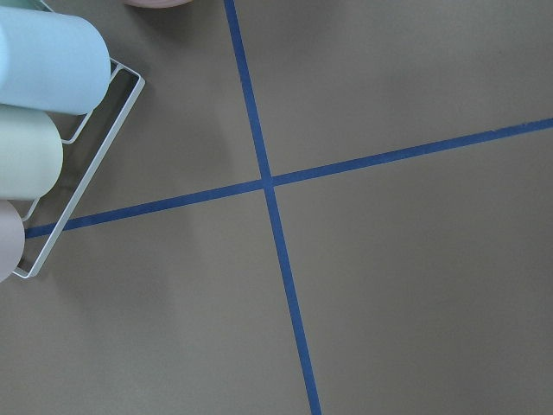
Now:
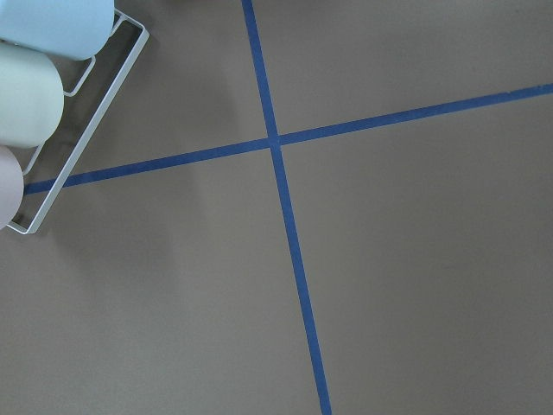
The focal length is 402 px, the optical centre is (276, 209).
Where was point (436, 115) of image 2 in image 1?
[424, 154]
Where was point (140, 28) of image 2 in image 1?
[136, 77]
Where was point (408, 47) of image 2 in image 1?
[395, 90]
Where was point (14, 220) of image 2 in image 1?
[17, 266]
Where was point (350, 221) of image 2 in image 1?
[343, 259]
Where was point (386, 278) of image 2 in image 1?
[379, 314]
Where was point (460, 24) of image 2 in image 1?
[445, 66]
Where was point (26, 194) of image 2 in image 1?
[27, 239]
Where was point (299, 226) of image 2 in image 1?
[293, 265]
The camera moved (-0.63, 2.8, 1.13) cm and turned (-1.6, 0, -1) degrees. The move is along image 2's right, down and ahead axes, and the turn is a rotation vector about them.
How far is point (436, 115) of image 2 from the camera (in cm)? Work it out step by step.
Match in image 1: (424, 154)
Lens distortion: small
Without the rotation = (424, 154) rotated by (1.6, 0, 1) degrees = (426, 145)
Parallax in y = 145 − 115 = 30 px
Pixels from centre = 145 − 209 = -64 px
Depth = (focal length × move down − pixels from centre × move ahead) ÷ parallax = (402 × 2.8 − (-64) × 1.13) ÷ 30 = (1125.6 − (-72.32)) ÷ 30 = 1197.92 ÷ 30 = 39.9 cm
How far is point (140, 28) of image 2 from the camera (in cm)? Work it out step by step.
Match in image 1: (136, 77)
Lens distortion: small
Without the rotation = (136, 77) rotated by (1.6, 0, 1) degrees = (137, 62)
Parallax in y = 62 − 28 = 34 px
Pixels from centre = 62 − 209 = -147 px
Depth = (focal length × move down − pixels from centre × move ahead) ÷ parallax = (402 × 2.8 − (-147) × 1.13) ÷ 34 = (1125.6 − (-166.11)) ÷ 34 = 1291.71 ÷ 34 = 38.0 cm
